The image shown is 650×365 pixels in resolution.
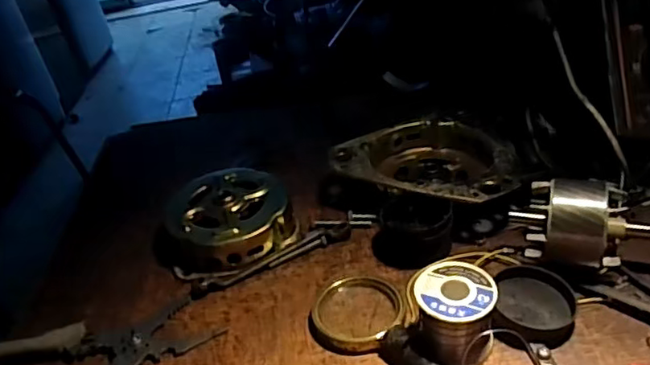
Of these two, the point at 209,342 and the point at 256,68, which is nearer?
the point at 209,342

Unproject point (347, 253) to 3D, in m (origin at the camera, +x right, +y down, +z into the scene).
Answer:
(0.019, 0.060, 0.494)

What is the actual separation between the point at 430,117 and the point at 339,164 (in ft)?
0.416

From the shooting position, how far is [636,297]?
41.2cm

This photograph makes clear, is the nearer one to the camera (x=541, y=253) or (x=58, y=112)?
(x=541, y=253)

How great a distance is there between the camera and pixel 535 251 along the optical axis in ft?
1.453

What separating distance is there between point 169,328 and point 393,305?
17.1cm

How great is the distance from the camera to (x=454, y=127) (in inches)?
22.75

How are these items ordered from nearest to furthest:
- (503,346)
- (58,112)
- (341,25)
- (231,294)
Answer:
(503,346)
(231,294)
(341,25)
(58,112)

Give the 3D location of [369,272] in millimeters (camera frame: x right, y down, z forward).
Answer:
(36, 72, 471)

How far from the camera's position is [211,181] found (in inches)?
21.75

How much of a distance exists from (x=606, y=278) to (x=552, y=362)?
98 millimetres

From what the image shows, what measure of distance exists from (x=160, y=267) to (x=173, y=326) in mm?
78

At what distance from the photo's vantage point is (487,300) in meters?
0.373

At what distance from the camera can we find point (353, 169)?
526 mm

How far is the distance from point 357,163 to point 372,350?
0.182 m

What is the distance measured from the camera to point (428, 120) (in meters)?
0.596

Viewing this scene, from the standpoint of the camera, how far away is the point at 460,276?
39.2 centimetres

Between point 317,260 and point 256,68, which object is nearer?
point 317,260

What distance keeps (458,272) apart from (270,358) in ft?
0.473

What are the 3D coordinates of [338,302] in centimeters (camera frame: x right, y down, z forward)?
(1.0, 9.1, 44.6)

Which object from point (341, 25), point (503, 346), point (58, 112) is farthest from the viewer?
point (58, 112)

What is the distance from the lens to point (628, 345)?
1.280 feet
